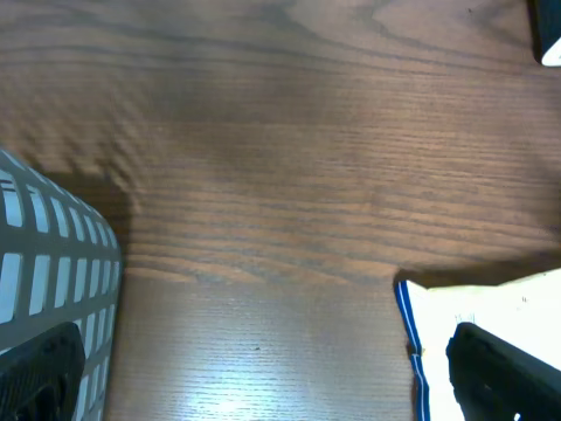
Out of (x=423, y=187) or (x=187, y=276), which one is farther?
(x=423, y=187)

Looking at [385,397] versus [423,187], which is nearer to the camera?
[385,397]

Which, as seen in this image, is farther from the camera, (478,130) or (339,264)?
(478,130)

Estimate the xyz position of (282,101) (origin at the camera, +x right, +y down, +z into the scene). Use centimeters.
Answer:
(0.1, -10.1, 35.0)

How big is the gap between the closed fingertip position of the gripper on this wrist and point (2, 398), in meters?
0.054

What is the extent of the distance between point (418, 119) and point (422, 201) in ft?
0.250

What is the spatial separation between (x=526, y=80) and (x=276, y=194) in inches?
10.25

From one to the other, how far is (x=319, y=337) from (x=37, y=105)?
32.9 centimetres

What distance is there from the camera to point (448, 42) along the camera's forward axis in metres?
0.367

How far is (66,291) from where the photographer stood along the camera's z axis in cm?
19.1

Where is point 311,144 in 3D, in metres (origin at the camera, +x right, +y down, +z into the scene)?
(0.028, -0.060, 0.345)

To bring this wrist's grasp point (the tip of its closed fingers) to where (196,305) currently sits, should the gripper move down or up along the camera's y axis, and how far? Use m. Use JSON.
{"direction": "down", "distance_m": 0.047}

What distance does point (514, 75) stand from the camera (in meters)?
0.365

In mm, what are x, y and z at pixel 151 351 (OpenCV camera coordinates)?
(-108, 118, 312)

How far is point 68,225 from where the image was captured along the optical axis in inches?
8.06

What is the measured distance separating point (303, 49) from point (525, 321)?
1.011 feet

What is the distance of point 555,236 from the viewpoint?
0.344 metres

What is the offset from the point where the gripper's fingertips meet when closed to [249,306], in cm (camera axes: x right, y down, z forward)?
(-2.1, 4.8, 22.6)

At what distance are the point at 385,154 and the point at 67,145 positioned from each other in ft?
0.946

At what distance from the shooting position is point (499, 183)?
34.9 centimetres

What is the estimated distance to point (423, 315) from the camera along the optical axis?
12.50 inches

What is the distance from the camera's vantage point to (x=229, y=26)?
35.9 centimetres

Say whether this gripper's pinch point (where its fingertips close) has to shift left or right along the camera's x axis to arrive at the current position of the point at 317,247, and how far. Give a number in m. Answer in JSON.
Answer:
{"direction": "right", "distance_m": 0.037}

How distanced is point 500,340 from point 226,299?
261mm

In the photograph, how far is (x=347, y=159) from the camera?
1.132 feet
